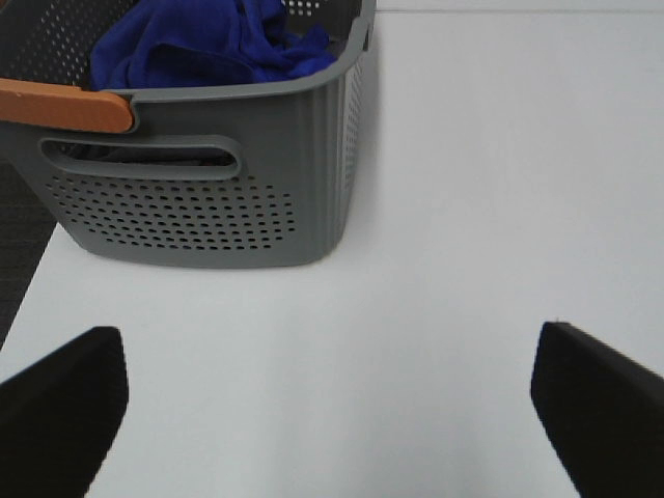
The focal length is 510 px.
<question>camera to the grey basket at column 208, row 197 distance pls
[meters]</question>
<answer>0.344 m from the camera.</answer>
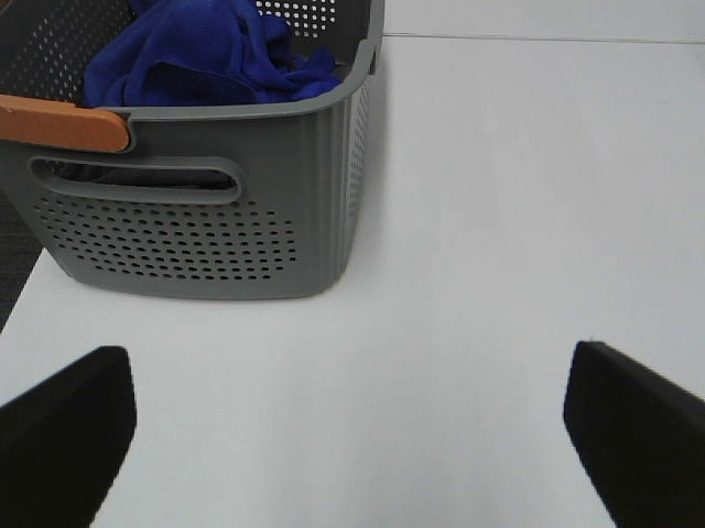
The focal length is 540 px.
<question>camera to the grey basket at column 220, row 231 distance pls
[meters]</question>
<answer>0.353 m from the camera.</answer>
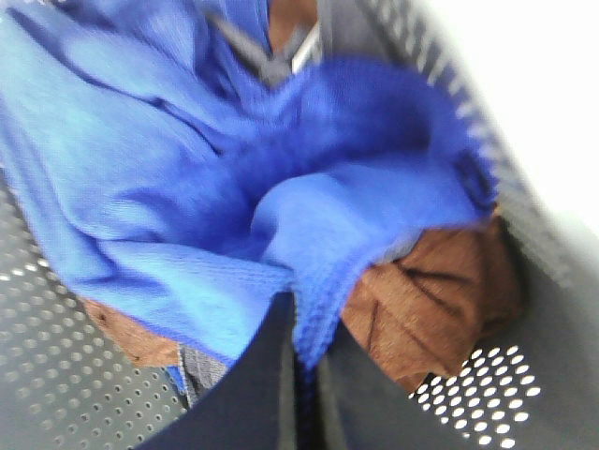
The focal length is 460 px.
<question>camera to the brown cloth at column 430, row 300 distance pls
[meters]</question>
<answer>0.277 m from the camera.</answer>
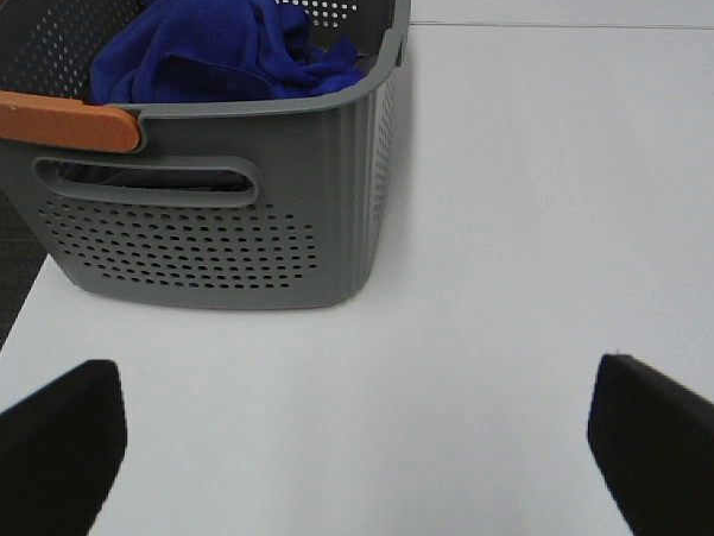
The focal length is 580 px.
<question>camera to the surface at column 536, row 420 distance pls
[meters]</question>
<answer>0.378 m from the camera.</answer>
